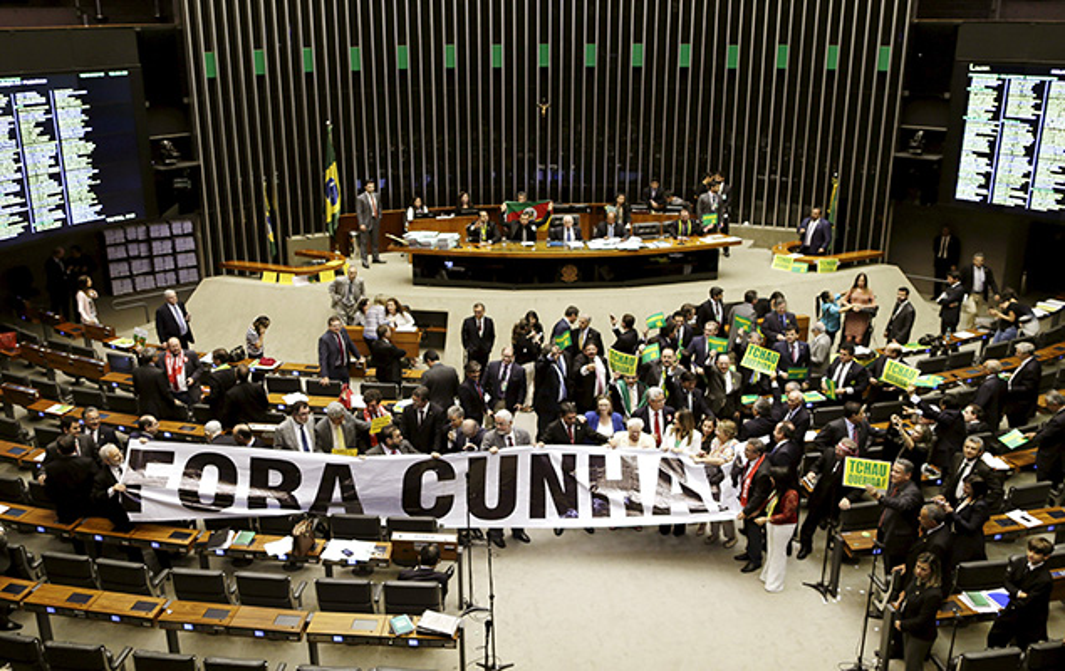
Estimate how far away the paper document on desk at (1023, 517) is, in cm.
924.2
